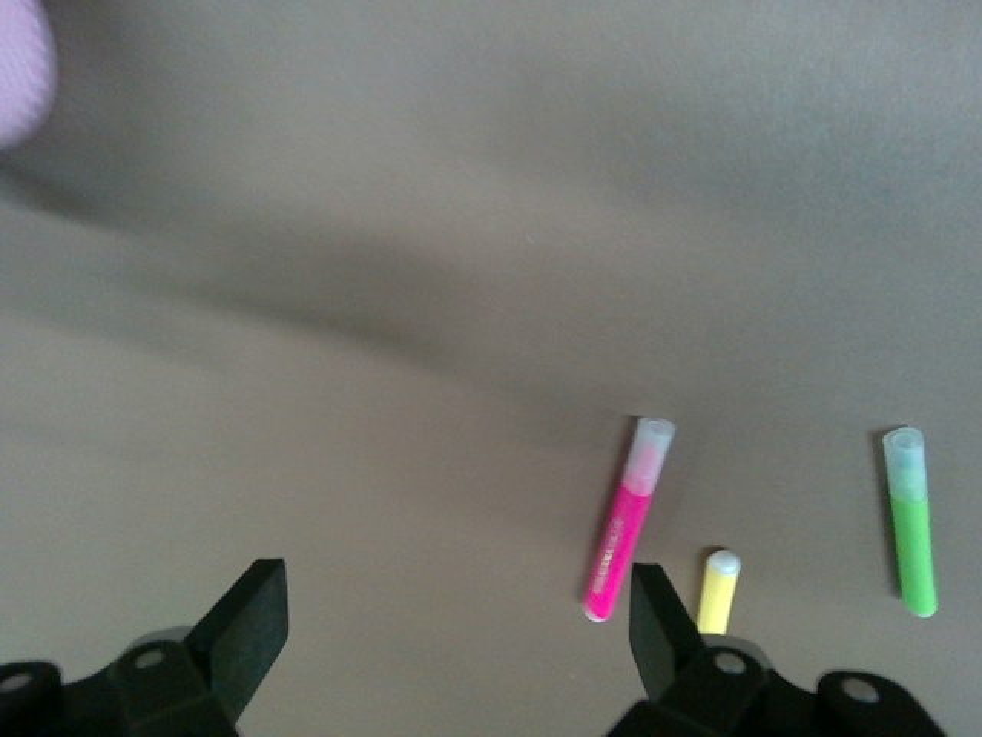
Q: Left or right of the claw is the pink marker at (652, 436)?
A: Right.
Q: Along the gripper's pointing direction, would the pink marker at (652, 436) lie beyond a 5cm advance? Answer yes or no.
A: Yes.
